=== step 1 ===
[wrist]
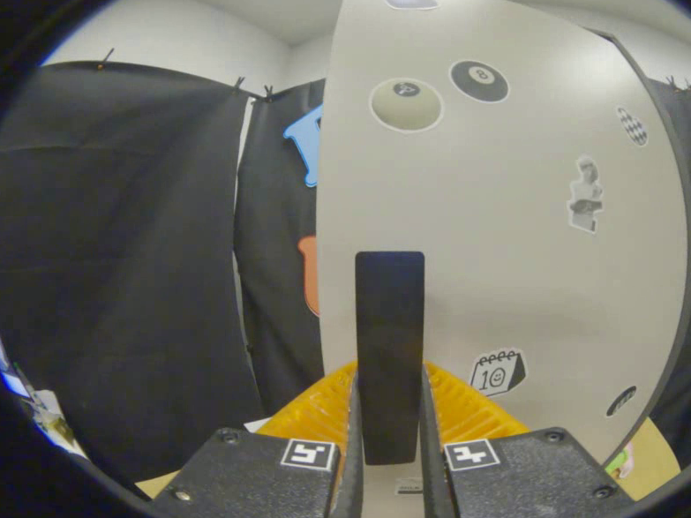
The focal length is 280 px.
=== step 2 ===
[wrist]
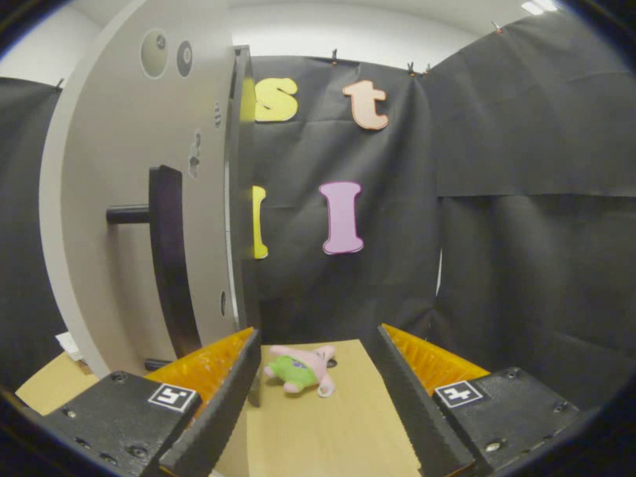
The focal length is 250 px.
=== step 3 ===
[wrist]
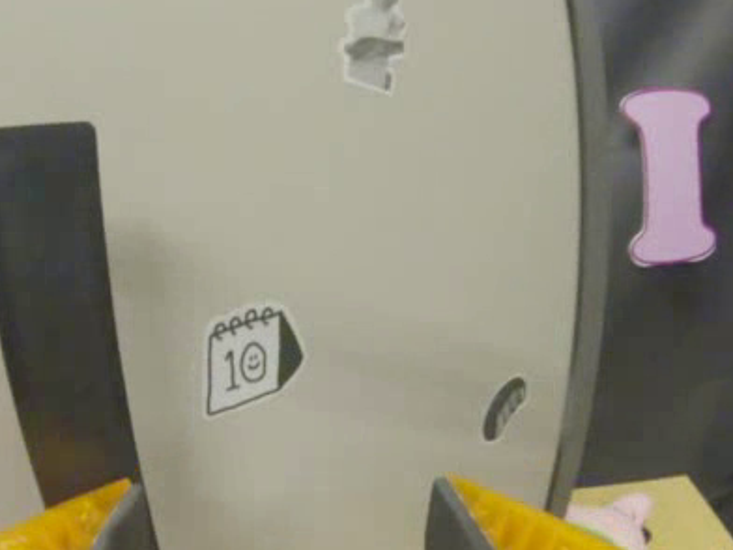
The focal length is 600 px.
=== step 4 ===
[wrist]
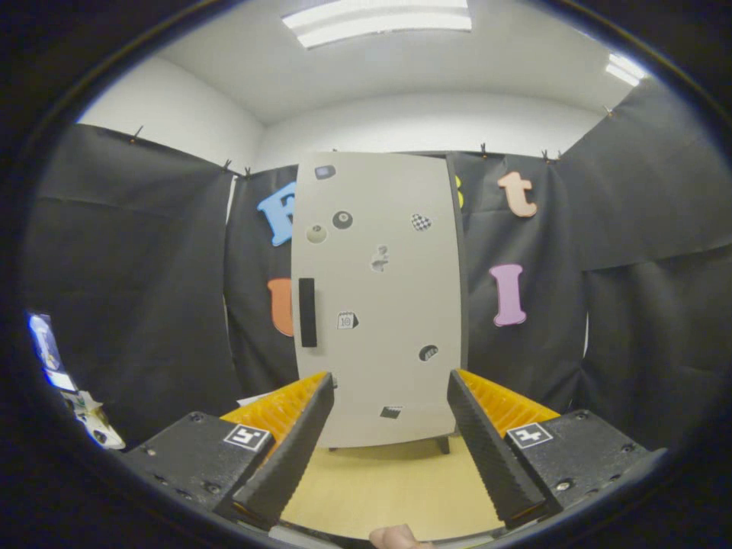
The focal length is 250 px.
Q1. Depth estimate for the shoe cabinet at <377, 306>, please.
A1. around 45.5 centimeters

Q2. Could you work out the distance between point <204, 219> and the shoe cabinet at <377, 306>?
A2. around 105.8 centimeters

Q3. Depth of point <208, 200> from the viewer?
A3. around 100.4 centimeters

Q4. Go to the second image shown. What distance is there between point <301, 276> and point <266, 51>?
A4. around 121.9 centimeters

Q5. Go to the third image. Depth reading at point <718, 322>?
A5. around 94.5 centimeters

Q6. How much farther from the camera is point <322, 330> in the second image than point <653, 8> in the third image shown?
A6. 26.3 centimeters

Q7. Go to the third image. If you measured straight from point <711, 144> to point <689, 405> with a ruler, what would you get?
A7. around 53.3 centimeters

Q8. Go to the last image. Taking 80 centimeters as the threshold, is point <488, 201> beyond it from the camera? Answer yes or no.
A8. yes

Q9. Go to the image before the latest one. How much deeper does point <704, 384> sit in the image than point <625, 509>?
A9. around 22.3 centimeters

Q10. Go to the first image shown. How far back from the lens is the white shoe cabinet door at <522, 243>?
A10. around 14.2 centimeters

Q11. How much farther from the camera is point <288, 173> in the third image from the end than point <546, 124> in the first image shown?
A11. 81.7 centimeters

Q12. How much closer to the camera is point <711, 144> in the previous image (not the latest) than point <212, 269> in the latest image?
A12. 16.2 centimeters

